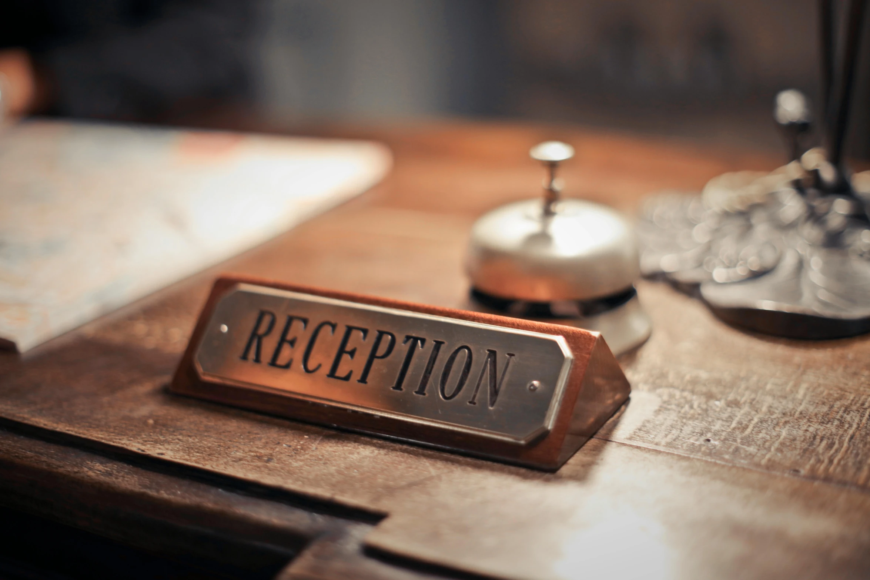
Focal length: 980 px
Give me the range from the camera to the silver service bell. Roughly is fine. Spell it out.
Forty-two centimetres
Looking at this photo, what's the depth of the brass nameplate @ <404, 370>? Roughly is fine. Spell it out.
Thirty-eight centimetres
Which one is less deep in the scene, the spot at pixel <827, 362> or the spot at pixel <479, 486>?
The spot at pixel <479, 486>
does the spot at pixel <206, 456> sit further than 60 centimetres away from the lens
No
Give me the range from the camera to the spot at pixel <778, 483>. Roughly is fine. Spell it out.
Thirty-five centimetres
